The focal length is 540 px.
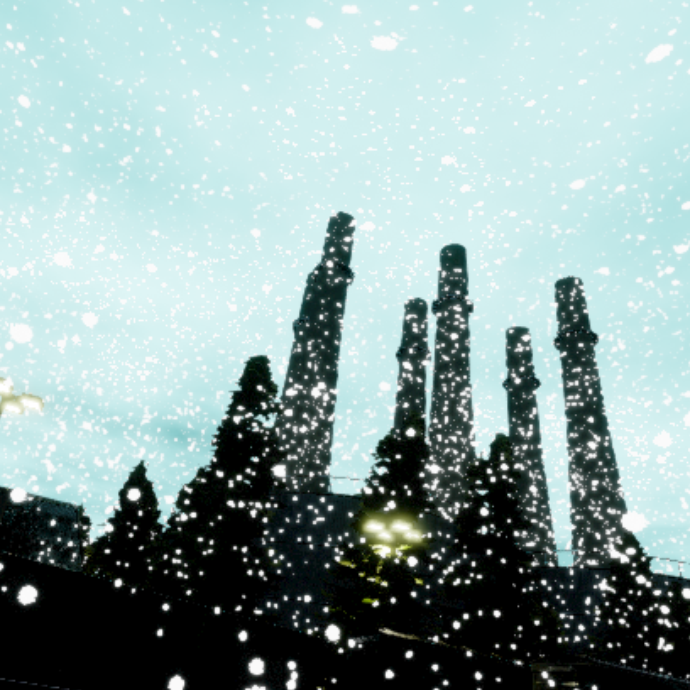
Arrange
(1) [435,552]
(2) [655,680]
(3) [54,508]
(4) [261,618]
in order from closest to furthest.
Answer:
1. (2) [655,680]
2. (3) [54,508]
3. (4) [261,618]
4. (1) [435,552]

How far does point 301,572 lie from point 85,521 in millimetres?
23792

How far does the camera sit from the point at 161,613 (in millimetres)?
14465

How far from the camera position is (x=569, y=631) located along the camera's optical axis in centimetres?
3775

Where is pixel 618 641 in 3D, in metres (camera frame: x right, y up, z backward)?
(15.18, -17.00, -32.39)

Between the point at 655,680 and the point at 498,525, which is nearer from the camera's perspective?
the point at 655,680

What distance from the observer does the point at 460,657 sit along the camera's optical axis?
18.9m

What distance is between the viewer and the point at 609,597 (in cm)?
3397

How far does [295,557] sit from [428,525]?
323 inches

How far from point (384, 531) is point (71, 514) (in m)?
19.4

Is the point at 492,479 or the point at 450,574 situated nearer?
the point at 492,479

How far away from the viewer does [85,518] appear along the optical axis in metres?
43.8

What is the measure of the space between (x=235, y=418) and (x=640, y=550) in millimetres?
34020

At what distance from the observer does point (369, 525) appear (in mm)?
24533

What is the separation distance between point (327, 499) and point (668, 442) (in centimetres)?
2790

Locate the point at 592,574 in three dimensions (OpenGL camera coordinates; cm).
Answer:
(1659, -1588, -3898)

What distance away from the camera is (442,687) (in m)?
18.3

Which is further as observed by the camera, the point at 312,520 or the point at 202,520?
the point at 312,520

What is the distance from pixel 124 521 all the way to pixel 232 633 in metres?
9.43

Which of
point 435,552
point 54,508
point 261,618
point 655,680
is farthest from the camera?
point 435,552

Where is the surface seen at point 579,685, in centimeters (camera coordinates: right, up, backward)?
(672, -1008, -1659)

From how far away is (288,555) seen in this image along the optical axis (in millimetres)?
31333

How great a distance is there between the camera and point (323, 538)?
3139cm
